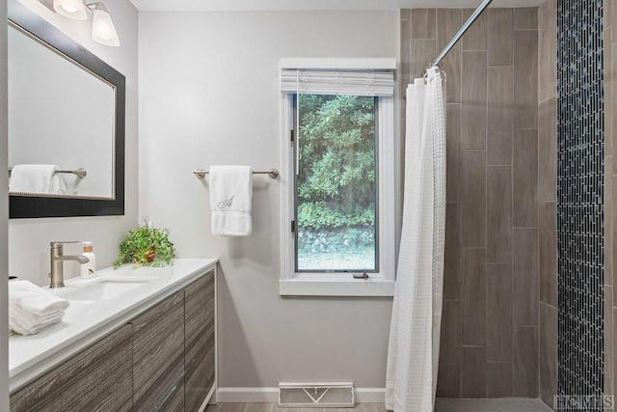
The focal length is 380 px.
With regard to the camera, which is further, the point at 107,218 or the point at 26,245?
the point at 107,218

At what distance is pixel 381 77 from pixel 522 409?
83.9 inches

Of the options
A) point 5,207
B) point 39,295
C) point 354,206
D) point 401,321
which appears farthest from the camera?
point 354,206

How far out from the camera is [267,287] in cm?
238

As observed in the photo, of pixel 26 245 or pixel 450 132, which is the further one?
pixel 450 132

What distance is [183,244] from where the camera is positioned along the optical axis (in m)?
2.39

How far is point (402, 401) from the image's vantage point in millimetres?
1962

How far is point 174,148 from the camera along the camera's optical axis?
7.85ft

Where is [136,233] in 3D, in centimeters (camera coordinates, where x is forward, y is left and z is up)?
(219, 99, -15)

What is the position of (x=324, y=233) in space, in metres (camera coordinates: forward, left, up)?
(2.42, -0.10, -0.18)

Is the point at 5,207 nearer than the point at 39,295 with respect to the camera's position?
Yes

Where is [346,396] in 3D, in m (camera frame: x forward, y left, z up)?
(2.32, -0.23, -1.15)

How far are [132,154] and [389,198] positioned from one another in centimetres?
159

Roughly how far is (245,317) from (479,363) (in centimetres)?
147

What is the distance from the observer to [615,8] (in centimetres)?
174

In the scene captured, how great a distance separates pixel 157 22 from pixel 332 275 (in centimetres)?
192

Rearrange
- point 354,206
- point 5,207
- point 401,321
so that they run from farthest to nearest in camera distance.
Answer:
point 354,206 > point 401,321 > point 5,207

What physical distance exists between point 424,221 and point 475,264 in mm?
680

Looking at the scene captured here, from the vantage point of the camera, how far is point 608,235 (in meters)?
1.77

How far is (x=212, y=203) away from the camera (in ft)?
7.39

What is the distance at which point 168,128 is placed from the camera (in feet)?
7.85

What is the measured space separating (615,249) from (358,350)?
1433 mm

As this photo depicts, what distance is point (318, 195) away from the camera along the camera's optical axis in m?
2.42
